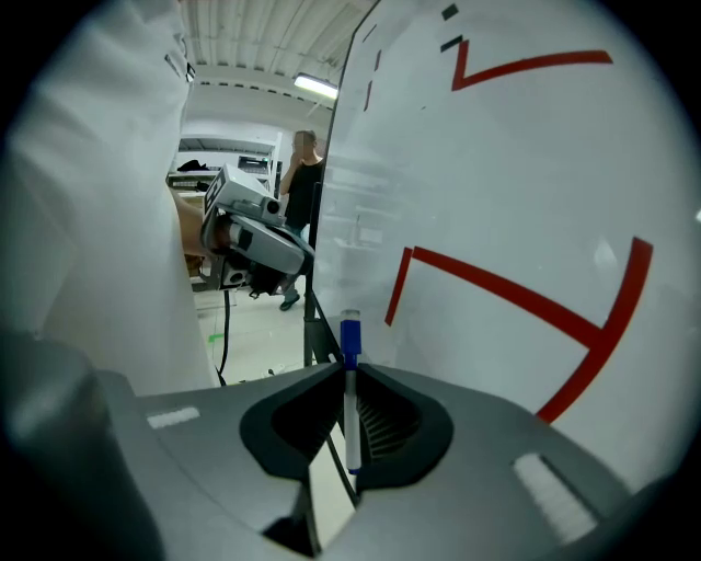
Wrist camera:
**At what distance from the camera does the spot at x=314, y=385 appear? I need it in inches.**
3

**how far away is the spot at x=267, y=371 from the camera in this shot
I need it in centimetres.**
98

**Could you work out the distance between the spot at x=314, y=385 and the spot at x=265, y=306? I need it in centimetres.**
183

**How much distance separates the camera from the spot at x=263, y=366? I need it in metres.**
1.01

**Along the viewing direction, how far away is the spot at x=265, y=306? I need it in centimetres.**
164

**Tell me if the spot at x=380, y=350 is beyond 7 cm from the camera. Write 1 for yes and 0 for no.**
1

